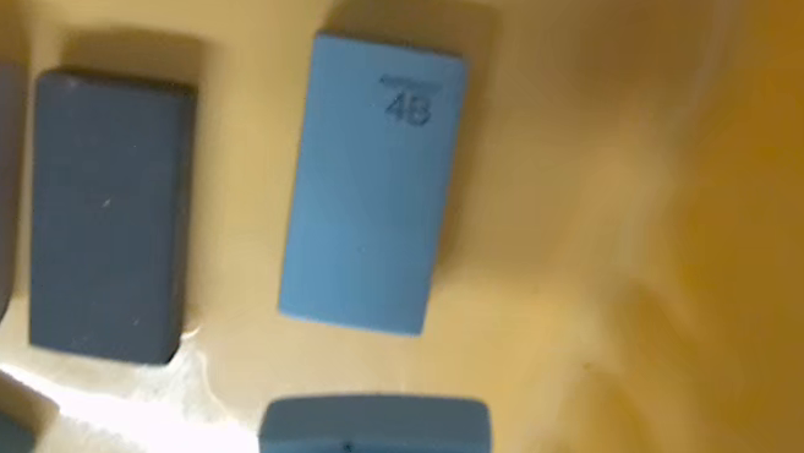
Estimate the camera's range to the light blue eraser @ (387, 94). It's 128 millimetres away.
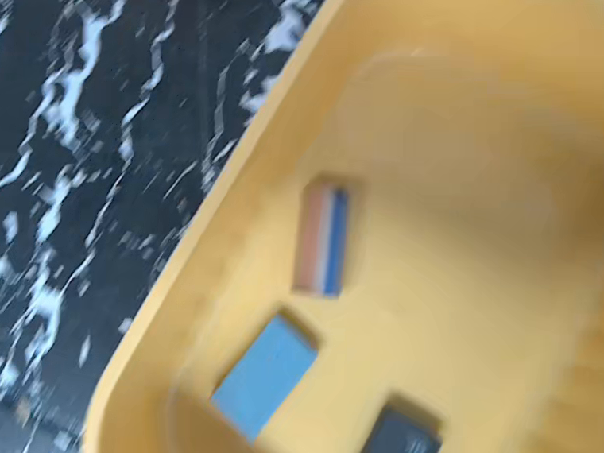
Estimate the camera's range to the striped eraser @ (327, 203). It's 230 millimetres away.
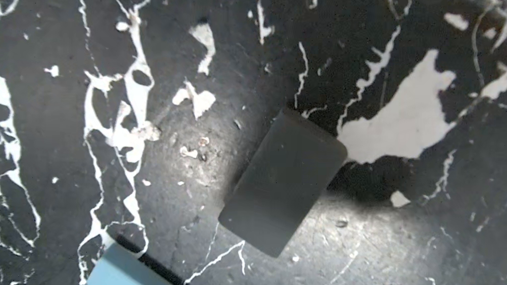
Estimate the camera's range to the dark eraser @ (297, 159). It's 108 millimetres away.
